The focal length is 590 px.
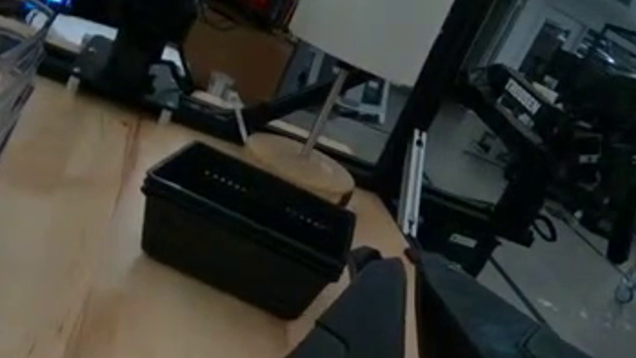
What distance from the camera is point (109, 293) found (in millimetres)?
392

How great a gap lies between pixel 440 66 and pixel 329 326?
690 mm

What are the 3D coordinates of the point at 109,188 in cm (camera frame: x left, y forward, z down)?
(17.8, 52.0, 0.8)

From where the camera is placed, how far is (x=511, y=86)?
87.6 centimetres

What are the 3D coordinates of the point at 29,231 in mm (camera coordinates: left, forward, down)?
(197, 418, 36)

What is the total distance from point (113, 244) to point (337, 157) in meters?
0.41

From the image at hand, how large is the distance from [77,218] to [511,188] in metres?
0.61

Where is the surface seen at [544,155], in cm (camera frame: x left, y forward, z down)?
(-31.4, 79.5, -3.3)

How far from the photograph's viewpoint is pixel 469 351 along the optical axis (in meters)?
0.07

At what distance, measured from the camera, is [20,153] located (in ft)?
1.66

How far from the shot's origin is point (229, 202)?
0.52 m

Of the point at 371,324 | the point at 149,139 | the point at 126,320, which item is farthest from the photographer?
the point at 149,139

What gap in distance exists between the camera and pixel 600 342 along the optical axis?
8.541ft

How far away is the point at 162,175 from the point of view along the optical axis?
443 millimetres

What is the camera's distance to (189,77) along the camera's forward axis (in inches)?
30.92

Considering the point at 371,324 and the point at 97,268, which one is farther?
the point at 97,268

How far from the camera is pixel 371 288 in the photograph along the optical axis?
8.8cm

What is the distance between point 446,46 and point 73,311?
1.732 ft

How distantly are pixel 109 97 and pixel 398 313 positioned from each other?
68.4cm

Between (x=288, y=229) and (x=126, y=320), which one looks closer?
(x=126, y=320)

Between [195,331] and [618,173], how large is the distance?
0.62 metres

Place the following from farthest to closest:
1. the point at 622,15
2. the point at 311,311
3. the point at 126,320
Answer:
the point at 622,15, the point at 311,311, the point at 126,320

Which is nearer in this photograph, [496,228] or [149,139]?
[149,139]
